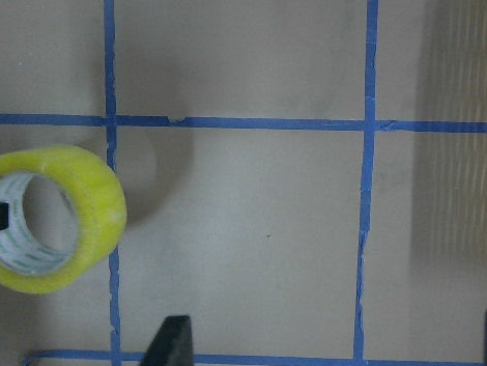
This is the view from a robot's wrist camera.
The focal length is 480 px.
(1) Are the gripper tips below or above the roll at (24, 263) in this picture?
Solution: The gripper tips appear below the roll at (24, 263) in the picture.
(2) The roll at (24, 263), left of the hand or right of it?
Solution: I'd say left.
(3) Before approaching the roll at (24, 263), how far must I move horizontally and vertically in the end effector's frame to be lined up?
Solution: You'd move 22.6 cm to the left and 5.1 cm down.
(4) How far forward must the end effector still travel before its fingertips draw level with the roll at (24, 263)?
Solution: Roughly 20.2 cm.
